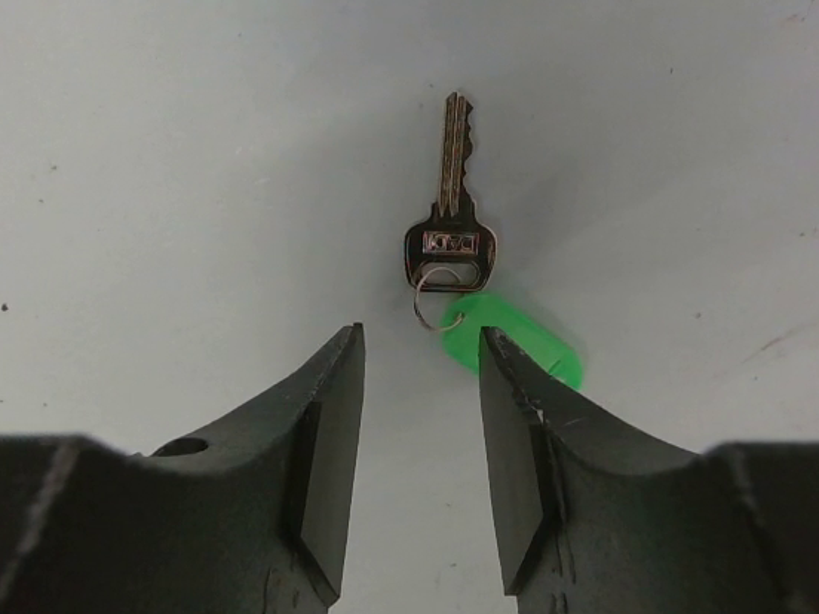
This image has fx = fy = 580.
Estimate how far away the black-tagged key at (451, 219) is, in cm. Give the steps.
Actual size ≈ 5.1 cm
Endpoints: (451, 95), (451, 291)
Size in the image = 291 - 95 = 196 px
Depth = focal length * actual size / size in the image = 580 * 5.1 / 196 = 15.1 cm
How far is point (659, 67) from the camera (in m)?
0.150
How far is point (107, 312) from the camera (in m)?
0.151
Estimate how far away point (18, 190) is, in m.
0.140
